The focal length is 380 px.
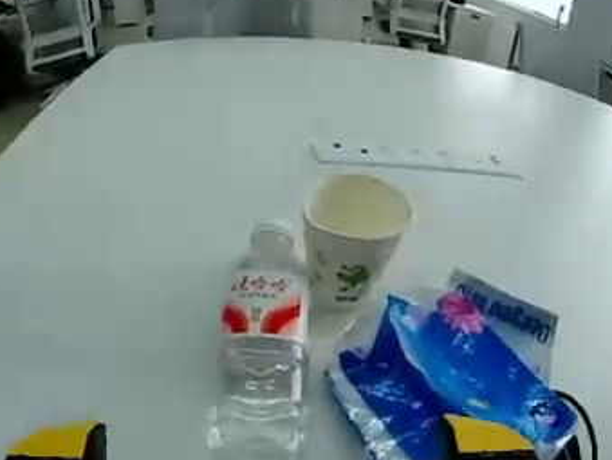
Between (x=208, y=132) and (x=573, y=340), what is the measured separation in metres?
0.466

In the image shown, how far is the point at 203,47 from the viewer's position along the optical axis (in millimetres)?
779

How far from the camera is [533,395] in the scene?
0.177 metres

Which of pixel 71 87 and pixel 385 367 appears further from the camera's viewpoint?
pixel 71 87

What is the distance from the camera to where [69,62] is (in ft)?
6.952

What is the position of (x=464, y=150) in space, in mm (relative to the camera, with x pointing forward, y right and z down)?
(497, 223, -113)

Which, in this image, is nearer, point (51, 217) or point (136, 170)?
point (51, 217)

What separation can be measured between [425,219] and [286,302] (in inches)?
8.36

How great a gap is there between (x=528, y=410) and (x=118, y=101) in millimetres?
641

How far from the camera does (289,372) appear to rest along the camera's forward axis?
18.4cm

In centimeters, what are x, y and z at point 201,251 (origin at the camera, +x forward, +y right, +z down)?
(31.1, -8.7, 1.8)

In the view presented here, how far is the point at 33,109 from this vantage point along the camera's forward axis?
7.593ft

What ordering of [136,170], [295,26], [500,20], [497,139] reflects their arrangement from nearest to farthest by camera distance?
[136,170]
[497,139]
[295,26]
[500,20]

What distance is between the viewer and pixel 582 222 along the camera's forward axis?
40.7 centimetres

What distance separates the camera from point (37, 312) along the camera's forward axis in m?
0.244

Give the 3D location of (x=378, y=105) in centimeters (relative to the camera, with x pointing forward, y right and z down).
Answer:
(57.6, 11.6, -19.7)

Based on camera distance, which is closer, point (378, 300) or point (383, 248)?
point (383, 248)

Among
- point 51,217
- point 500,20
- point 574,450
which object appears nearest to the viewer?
point 574,450

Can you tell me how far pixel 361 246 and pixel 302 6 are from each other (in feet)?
3.110

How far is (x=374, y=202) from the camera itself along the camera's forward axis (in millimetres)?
266

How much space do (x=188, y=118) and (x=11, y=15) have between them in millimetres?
2946

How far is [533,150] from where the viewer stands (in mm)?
540

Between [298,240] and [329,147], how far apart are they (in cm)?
17.1
